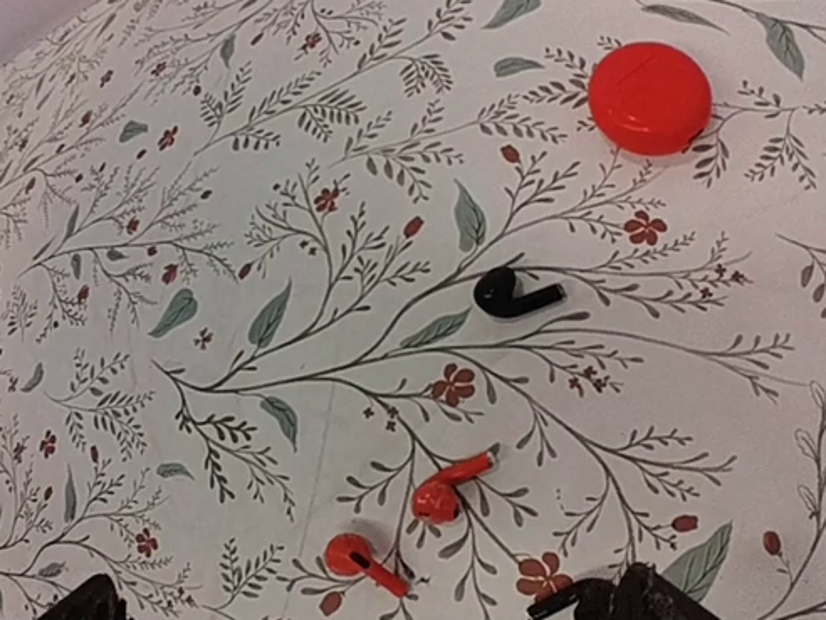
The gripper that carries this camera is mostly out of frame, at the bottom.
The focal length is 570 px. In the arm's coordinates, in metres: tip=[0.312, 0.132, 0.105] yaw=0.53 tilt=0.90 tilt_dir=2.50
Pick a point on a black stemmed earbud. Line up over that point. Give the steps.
Black stemmed earbud: at (494, 293)
Spot straight below the gripper: (497, 566)
Offset right in the picture ≈ 0.010 m
Offset up in the picture ≈ 0.092 m
Picture right, in the arm's axes = (cos(yaw), sin(yaw)) = (cos(0.53), sin(0.53)) = (0.863, 0.506)
Picture up, in the arm's axes = (-sin(yaw), cos(yaw)) = (-0.506, 0.863)
Move = offset right · picture right + offset up · picture up = 0.010 · (0.863, 0.506) + 0.092 · (-0.506, 0.863) = (-0.038, 0.084) m
Target = tip + move = (0.312, 0.132) + (-0.038, 0.084) = (0.274, 0.216) m
Distance to move = √((-0.038)² + 0.084²) = 0.092 m
Lined up already (within 0.02 m)? 0.092 ≥ 0.02, so no
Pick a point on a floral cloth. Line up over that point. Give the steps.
Floral cloth: at (180, 345)
Spot straight below the gripper: (497, 566)
Offset right in the picture ≈ -0.146 m
Offset up in the picture ≈ 0.102 m
Picture right, in the arm's axes = (cos(yaw), sin(yaw)) = (cos(0.53), sin(0.53)) = (0.863, 0.506)
Picture up, in the arm's axes = (-sin(yaw), cos(yaw)) = (-0.506, 0.863)
Move = offset right · picture right + offset up · picture up = -0.146 · (0.863, 0.506) + 0.102 · (-0.506, 0.863) = (-0.178, 0.014) m
Target = tip + move = (0.312, 0.132) + (-0.178, 0.014) = (0.134, 0.146) m
Distance to move = √((-0.178)² + 0.014²) = 0.179 m
Lined up already (within 0.02 m)? 0.179 ≥ 0.02, so no
